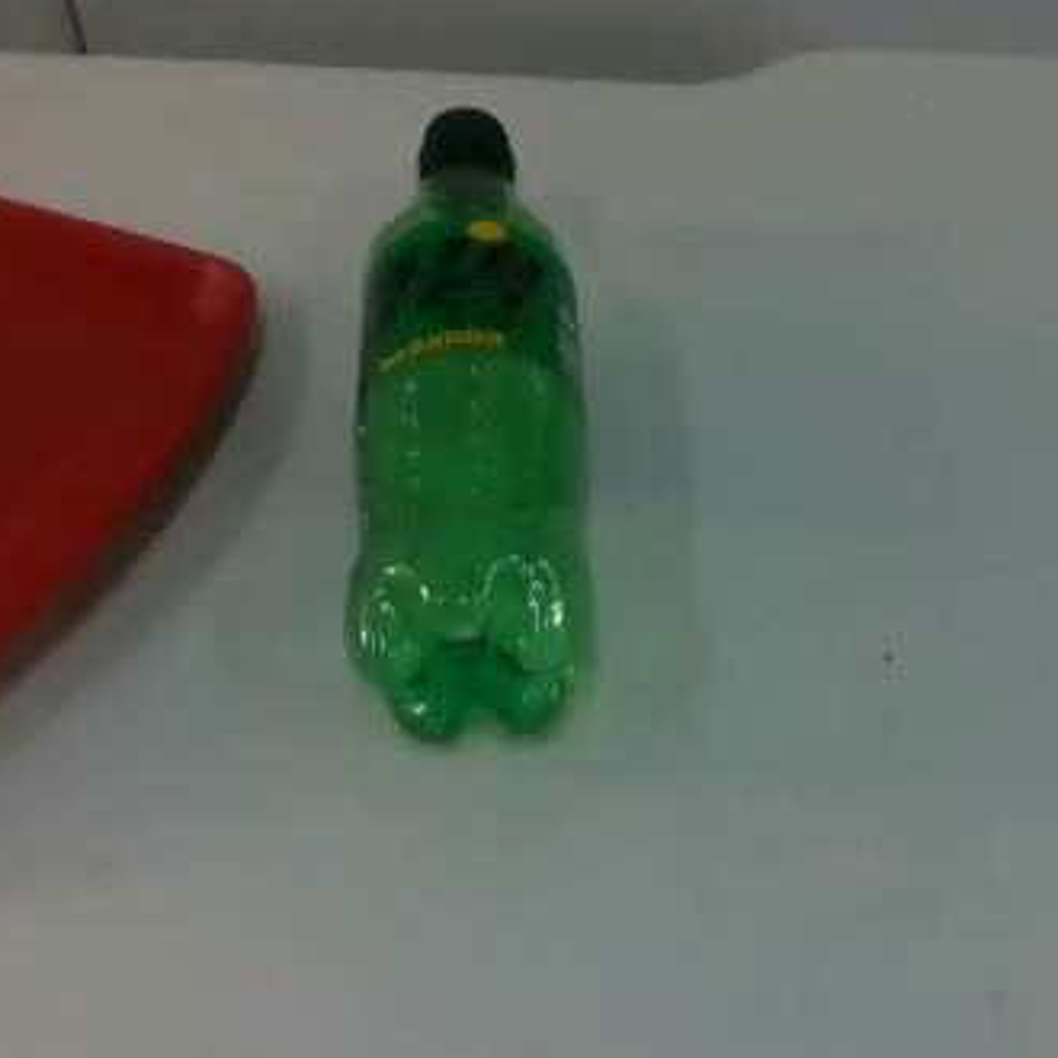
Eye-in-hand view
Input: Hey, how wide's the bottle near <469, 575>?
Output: About 6.0 cm, judging by the image.
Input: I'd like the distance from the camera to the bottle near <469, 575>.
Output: 47.9 cm, roughly.
